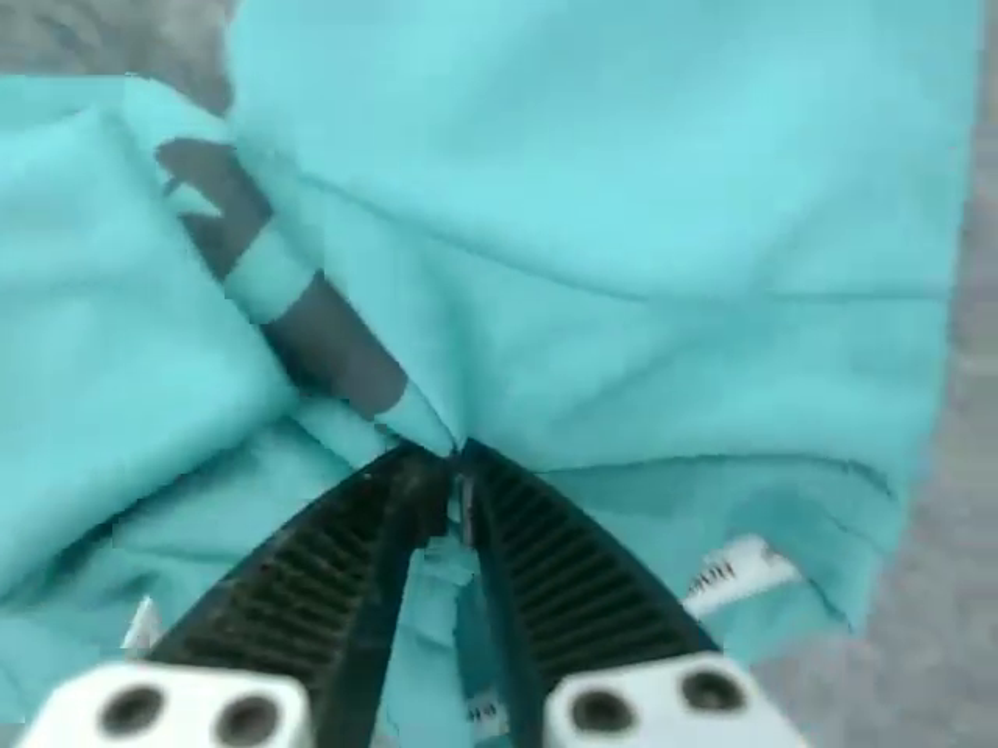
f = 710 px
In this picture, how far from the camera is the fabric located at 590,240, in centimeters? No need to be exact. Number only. 12
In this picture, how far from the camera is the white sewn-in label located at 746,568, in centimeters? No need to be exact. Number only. 14
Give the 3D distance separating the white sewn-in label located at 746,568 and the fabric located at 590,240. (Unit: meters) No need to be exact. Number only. 0.07
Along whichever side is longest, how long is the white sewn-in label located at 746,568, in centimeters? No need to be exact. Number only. 2
